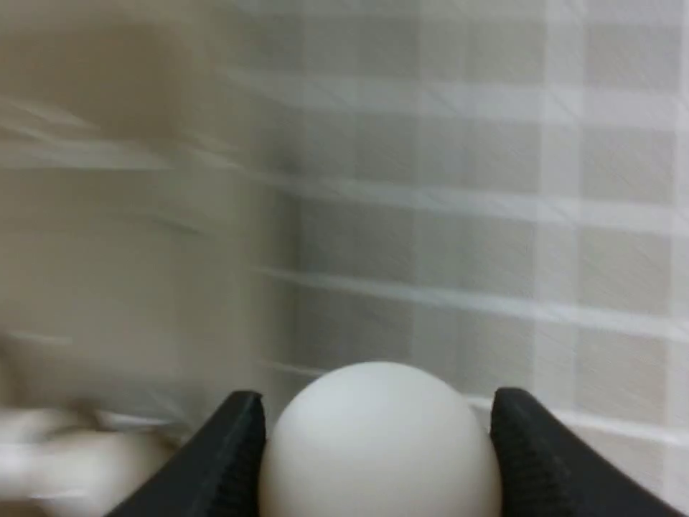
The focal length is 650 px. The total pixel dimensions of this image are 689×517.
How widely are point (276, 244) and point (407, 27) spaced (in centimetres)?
10.7

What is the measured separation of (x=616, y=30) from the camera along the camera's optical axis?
0.835 feet

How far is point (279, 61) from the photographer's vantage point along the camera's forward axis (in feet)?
0.94

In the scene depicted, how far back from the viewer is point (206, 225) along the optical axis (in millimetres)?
292

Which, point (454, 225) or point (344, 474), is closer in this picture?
point (344, 474)

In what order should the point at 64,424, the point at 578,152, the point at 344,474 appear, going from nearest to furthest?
the point at 344,474 < the point at 578,152 < the point at 64,424

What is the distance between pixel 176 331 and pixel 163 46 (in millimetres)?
129

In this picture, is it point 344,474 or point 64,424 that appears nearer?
point 344,474

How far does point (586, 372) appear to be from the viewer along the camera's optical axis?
0.25 metres

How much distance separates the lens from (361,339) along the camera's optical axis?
277mm

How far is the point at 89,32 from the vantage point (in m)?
0.31

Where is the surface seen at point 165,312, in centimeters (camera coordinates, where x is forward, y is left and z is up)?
(29.6, 8.1, -2.5)

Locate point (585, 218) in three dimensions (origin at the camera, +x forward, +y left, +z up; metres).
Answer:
(0.256, -0.095, 0.016)

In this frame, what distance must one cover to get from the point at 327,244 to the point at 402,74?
0.08 m

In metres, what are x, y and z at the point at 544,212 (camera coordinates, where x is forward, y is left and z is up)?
(0.260, -0.080, 0.019)

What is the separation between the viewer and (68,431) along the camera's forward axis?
29.3cm

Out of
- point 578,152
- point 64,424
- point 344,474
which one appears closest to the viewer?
point 344,474

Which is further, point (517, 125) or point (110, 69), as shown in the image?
point (110, 69)

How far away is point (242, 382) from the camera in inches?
11.25

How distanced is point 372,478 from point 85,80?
0.27 meters

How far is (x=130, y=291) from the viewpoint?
0.986 feet

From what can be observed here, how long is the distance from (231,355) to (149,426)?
0.166 ft
